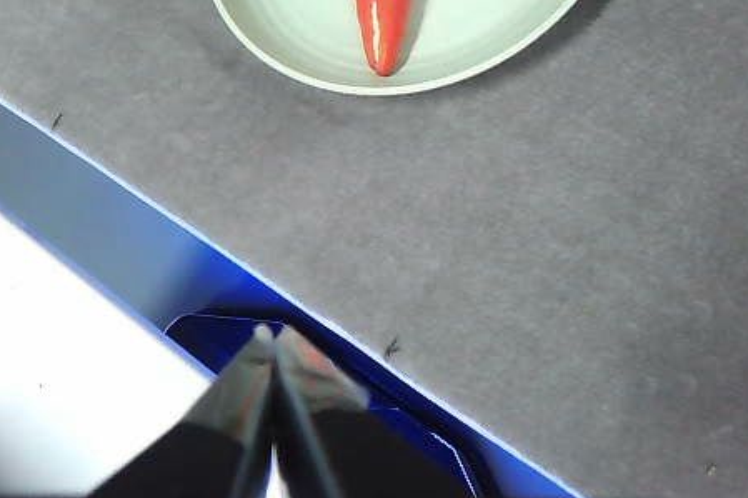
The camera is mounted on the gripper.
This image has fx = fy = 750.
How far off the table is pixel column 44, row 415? Roughly 0.0cm
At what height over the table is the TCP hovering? Roughly 20.4cm
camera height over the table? Roughly 33.4cm
